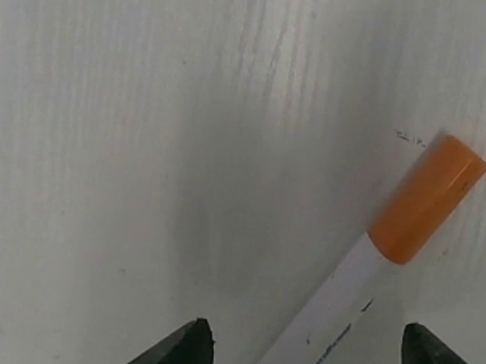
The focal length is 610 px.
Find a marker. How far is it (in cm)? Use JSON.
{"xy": [449, 169], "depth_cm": 13.6}
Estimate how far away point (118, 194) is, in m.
0.15
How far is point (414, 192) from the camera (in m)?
0.14
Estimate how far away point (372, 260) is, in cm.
14.8
